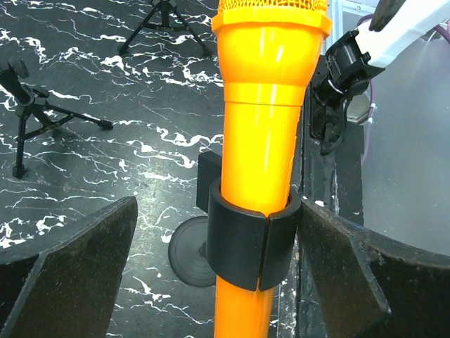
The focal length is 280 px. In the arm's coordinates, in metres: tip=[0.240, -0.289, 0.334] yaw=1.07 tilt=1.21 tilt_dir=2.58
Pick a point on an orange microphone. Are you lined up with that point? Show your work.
Orange microphone: pixel (269, 39)
Spot straight below the gripper: (216, 204)
Gap right in the picture ≈ 0.009 m
Gap up in the picture ≈ 0.047 m
Picture right, in the arm's axes = (cos(yaw), sin(yaw)) = (cos(1.07), sin(1.07)) = (0.480, 0.877)
Picture up, in the arm's axes = (-sin(yaw), cos(yaw)) = (-0.877, 0.480)
Move = gap right × picture right + gap up × picture up = 0.009 × (0.480, 0.877) + 0.047 × (-0.877, 0.480) = (-0.037, 0.030) m
Goal = tip + move = (0.240, -0.289) + (-0.037, 0.030) = (0.203, -0.259) m
Distance to move = √((-0.037)² + 0.030²) = 0.048 m
Lined up (within 0.02 m)? 0.048 ≥ 0.02, so no
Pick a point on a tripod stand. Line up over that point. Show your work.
Tripod stand: pixel (31, 98)
Spot straight below the gripper: (216, 204)
Gap right in the picture ≈ -0.228 m
Gap up in the picture ≈ 0.184 m
Picture right, in the arm's axes = (cos(yaw), sin(yaw)) = (cos(1.07), sin(1.07)) = (0.480, 0.877)
Picture up, in the arm's axes = (-sin(yaw), cos(yaw)) = (-0.877, 0.480)
Move = gap right × picture right + gap up × picture up = -0.228 × (0.480, 0.877) + 0.184 × (-0.877, 0.480) = (-0.271, -0.112) m
Goal = tip + move = (0.240, -0.289) + (-0.271, -0.112) = (-0.031, -0.401) m
Distance to move = √((-0.271)² + (-0.112)²) = 0.293 m
Already lined up (within 0.02 m)? 0.293 ≥ 0.02, so no
